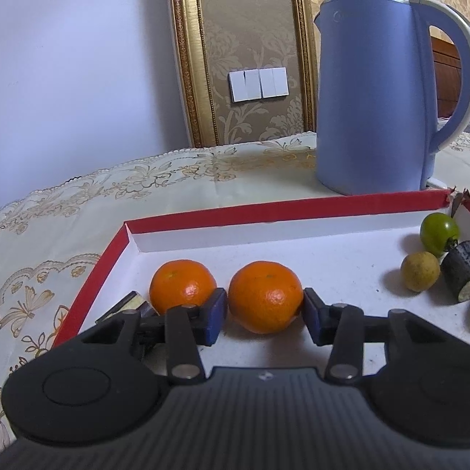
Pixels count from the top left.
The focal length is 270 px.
Query: How wide is the orange located at (265, 293), so I know how far to open the claw? Tell me briefly.
Result: The orange located at (265, 293): about 3.7 centimeters.
Query: What distance separates the red-walled white tray located at (346, 248) from the camera? Answer in a sentence.
Result: That's 21.2 centimeters.
Query: Pick the nearer of the green round fruit located at (438, 229) and the orange located at (265, 293). Answer in a sentence.
Result: It looks like the orange is nearer.
Query: What is the distance between the camera and the tall blue kettle located at (380, 139)? Tell me briefly.
Result: 24.5 centimeters from the camera.
